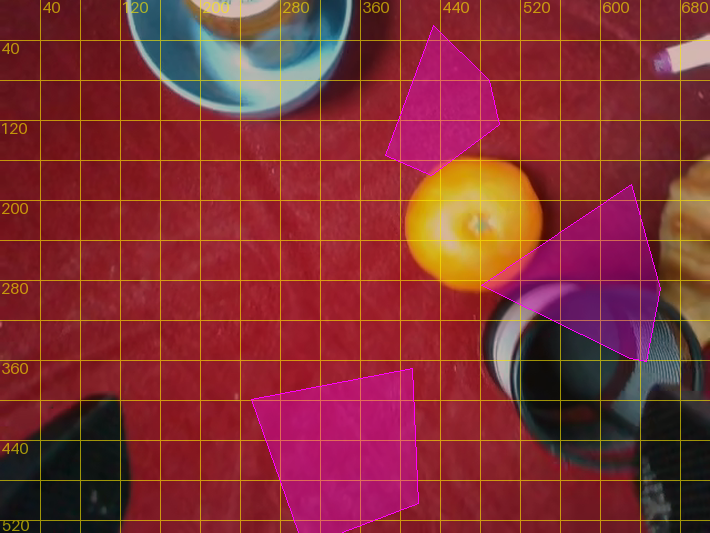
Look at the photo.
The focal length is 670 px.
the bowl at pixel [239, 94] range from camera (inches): 15.4
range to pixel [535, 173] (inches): 15.8
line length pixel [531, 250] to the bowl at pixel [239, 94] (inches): 7.4
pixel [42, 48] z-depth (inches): 15.7
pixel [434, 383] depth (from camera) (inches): 16.1
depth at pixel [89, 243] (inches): 16.0
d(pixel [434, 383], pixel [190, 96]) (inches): 8.5
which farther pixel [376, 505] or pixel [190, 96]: pixel [376, 505]
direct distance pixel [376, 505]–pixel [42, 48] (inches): 13.3
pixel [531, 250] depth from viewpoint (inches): 14.3
